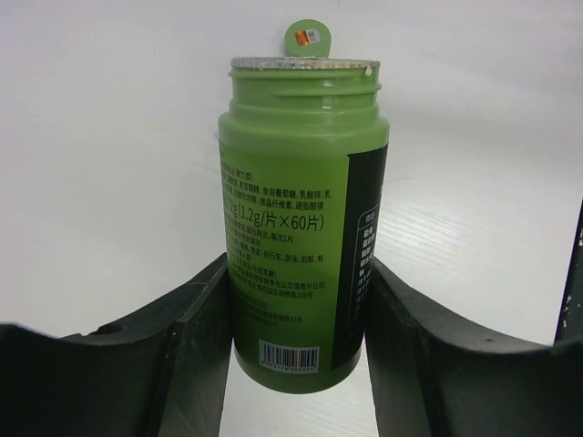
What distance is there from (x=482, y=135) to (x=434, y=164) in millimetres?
61

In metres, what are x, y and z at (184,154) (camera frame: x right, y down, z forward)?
(-0.113, -0.065, 0.358)

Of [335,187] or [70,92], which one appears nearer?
[335,187]

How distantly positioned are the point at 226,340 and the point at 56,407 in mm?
81

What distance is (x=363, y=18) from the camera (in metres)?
0.399

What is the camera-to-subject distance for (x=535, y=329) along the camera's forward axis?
0.308 meters

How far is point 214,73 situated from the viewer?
38.3 centimetres

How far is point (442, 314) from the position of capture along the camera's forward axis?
87mm

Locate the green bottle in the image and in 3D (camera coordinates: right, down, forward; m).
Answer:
(301,228), at (0.001, 0.003, 0.092)

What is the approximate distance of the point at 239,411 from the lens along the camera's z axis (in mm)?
295

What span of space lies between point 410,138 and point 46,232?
370 mm

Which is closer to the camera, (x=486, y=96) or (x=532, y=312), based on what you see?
(x=532, y=312)

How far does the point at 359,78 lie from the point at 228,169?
40 millimetres

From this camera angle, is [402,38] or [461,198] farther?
[402,38]

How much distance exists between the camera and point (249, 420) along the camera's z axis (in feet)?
0.964

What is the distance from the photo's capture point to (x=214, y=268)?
0.124m

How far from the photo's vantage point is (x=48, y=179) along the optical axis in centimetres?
35.4

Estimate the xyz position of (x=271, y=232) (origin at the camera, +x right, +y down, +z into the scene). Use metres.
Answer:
(-0.006, 0.004, 0.093)
